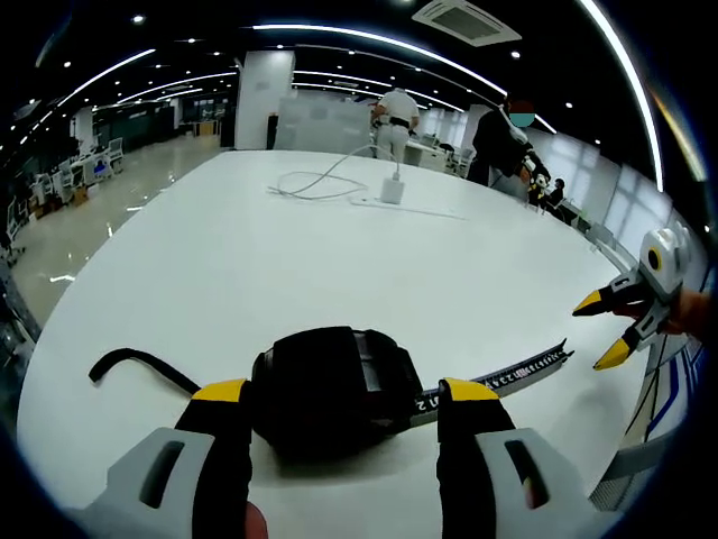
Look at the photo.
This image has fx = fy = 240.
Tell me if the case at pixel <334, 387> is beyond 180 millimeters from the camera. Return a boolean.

false

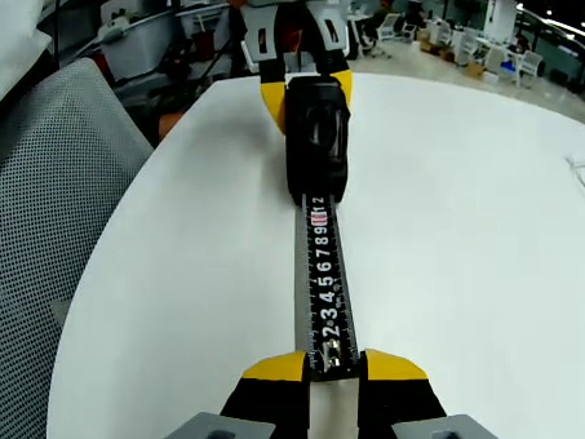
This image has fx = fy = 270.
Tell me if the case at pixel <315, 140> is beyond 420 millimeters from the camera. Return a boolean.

false

